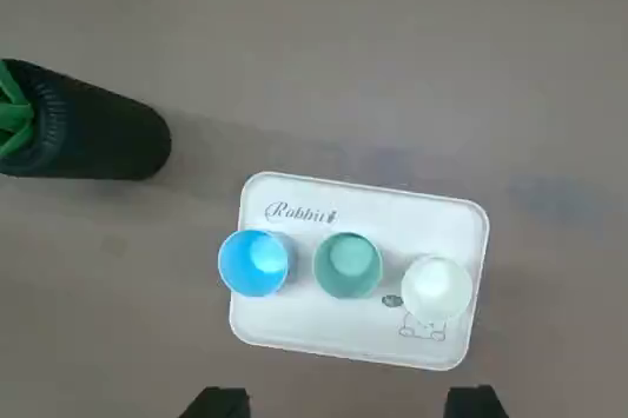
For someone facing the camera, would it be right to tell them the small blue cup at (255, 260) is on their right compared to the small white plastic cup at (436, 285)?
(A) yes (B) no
A
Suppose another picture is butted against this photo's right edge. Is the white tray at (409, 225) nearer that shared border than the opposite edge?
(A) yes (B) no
A
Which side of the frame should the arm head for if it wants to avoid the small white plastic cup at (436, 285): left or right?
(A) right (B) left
B
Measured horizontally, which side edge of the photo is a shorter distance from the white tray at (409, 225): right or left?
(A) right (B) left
A
